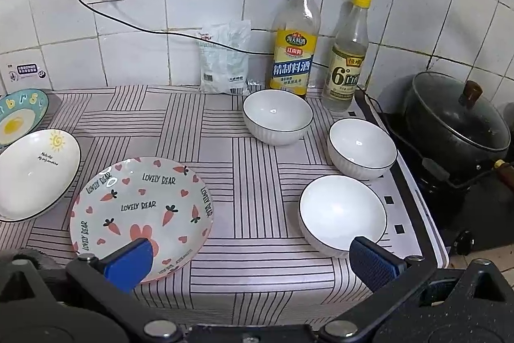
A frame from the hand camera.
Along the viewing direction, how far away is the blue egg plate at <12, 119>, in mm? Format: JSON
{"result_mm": 528}
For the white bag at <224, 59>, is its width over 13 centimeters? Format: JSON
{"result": false}
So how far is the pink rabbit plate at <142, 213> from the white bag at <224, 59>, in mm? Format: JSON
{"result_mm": 329}
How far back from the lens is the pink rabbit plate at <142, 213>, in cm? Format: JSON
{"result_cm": 41.0}
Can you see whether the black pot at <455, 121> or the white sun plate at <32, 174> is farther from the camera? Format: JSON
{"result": "black pot"}
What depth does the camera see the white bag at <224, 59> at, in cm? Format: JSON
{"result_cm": 56.0}
